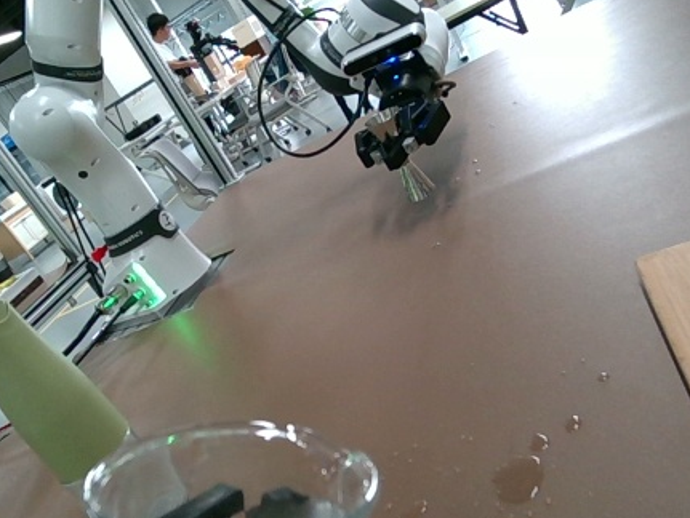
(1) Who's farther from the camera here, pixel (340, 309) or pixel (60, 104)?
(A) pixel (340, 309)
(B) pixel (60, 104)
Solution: (B) pixel (60, 104)
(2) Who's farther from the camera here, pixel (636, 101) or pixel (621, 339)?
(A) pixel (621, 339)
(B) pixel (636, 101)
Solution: (B) pixel (636, 101)
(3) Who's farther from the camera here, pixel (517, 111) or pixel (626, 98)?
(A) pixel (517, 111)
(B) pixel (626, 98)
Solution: (A) pixel (517, 111)
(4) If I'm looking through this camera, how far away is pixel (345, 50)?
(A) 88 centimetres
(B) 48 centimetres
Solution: (A) 88 centimetres
